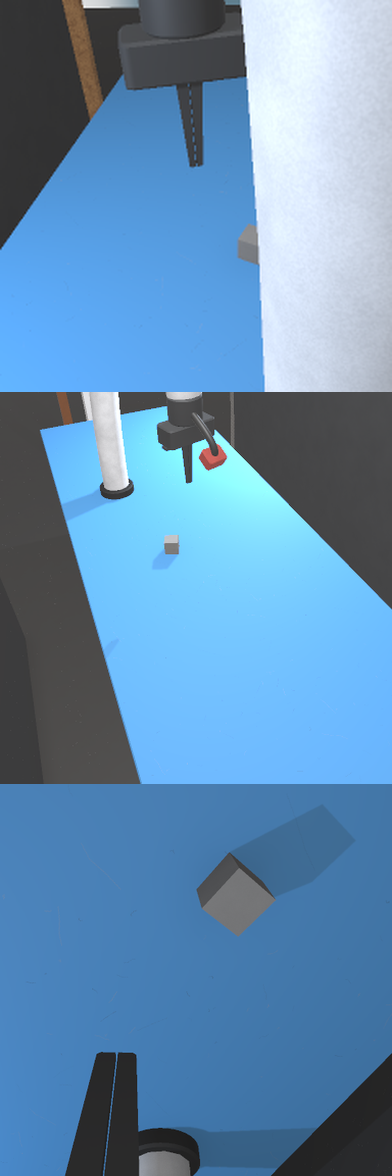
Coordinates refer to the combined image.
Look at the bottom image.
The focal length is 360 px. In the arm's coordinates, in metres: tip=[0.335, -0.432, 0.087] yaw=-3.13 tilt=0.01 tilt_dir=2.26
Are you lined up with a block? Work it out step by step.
Block: at (233, 895)
Spot straight below the gripper: (133, 895)
Gap right in the picture ≈ 0.060 m
Gap up in the picture ≈ 0.013 m
Picture right, in the arm's axes = (cos(yaw), sin(yaw)) = (cos(-3.13), sin(-3.13)) = (-1.000, -0.012)
Picture up, in the arm's axes = (-sin(yaw), cos(yaw)) = (0.012, -1.000)
Move = gap right · picture right + gap up · picture up = 0.060 · (-1.000, -0.012) + 0.013 · (0.012, -1.000) = (-0.060, -0.014) m
New position = tip + move = (0.335, -0.432) + (-0.060, -0.014) = (0.275, -0.446) m
Length of the move = √((-0.060)² + (-0.014)²) = 0.062 m
Lined up (within 0.02 m)? 0.062 ≥ 0.02, so no
